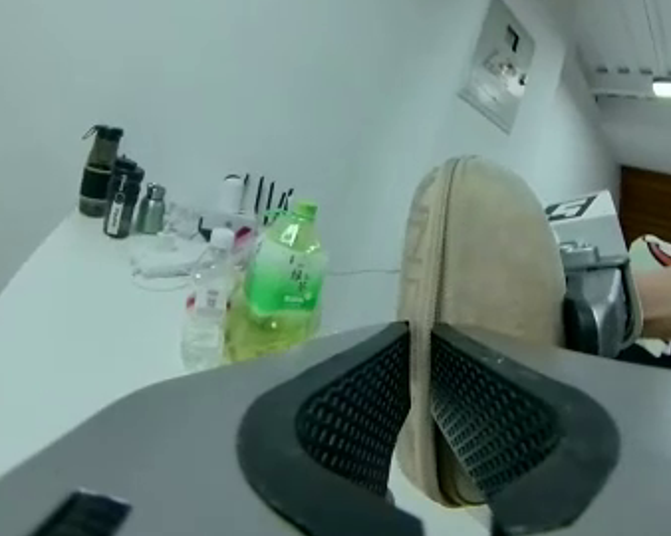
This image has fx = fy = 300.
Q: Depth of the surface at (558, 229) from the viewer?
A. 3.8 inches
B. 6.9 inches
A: B.
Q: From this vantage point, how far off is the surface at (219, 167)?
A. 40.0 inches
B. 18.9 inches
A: A.
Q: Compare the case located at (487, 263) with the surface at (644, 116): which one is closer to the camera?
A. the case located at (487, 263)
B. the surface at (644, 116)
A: A.
